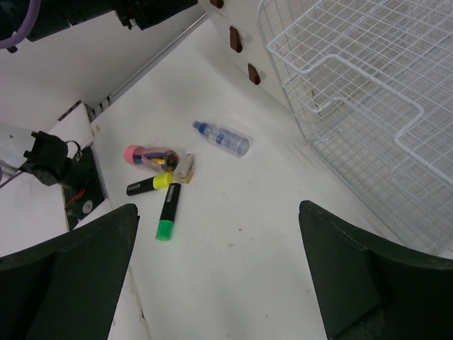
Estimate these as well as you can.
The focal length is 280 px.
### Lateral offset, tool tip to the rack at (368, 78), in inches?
Right by 4 in.

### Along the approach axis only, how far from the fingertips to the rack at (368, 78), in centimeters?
Around 11 cm.

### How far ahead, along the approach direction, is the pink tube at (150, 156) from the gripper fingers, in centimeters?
Around 28 cm.

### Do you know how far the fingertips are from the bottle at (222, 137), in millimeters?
Around 365 mm.

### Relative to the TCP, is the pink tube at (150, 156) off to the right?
No.

